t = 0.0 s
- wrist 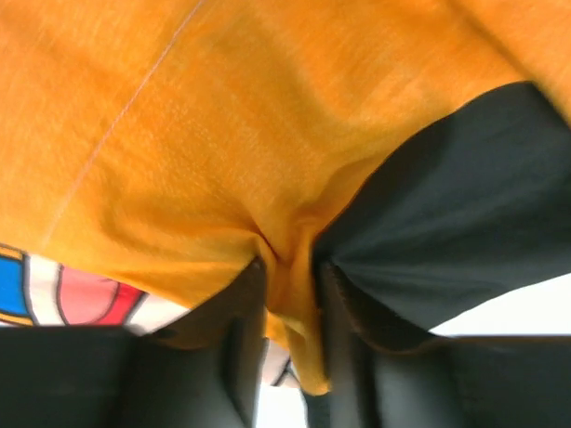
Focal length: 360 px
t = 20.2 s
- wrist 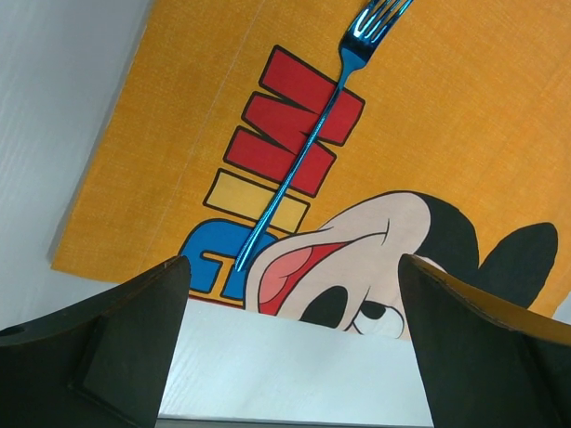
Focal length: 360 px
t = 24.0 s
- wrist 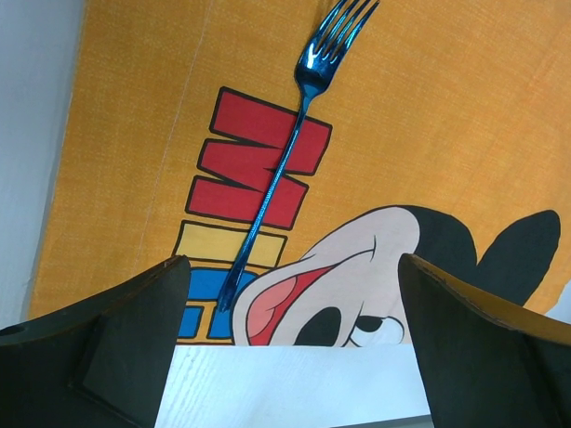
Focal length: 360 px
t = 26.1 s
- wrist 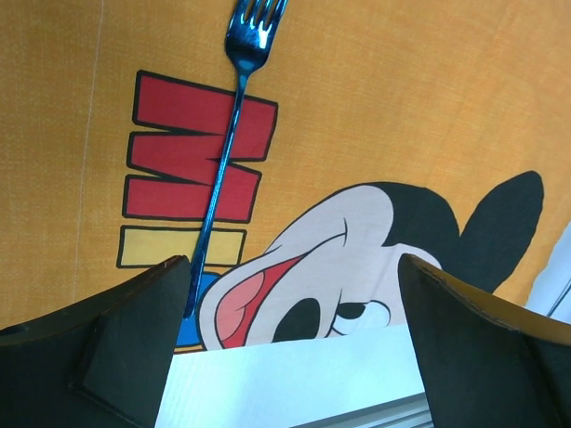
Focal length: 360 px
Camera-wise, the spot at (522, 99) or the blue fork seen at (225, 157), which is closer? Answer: the blue fork seen at (225, 157)
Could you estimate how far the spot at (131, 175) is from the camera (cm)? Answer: around 18.4 centimeters
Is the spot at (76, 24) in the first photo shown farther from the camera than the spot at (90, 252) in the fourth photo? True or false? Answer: false
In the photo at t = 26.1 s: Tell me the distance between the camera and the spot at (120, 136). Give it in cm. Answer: around 17.4 centimeters
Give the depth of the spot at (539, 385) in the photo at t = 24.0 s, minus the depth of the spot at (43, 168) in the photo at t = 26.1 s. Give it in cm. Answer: -10.4 centimeters
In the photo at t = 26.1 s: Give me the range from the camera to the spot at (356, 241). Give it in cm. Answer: around 28.0 centimeters
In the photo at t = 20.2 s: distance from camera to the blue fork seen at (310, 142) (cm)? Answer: around 24.2 centimeters
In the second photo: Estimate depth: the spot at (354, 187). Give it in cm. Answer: around 27.2 centimeters
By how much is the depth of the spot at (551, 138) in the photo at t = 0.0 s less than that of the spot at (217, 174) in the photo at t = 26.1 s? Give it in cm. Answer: 8.9 centimeters
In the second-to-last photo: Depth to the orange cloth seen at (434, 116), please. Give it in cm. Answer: around 25.1 centimeters
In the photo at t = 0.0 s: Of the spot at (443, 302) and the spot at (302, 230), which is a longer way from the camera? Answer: the spot at (443, 302)
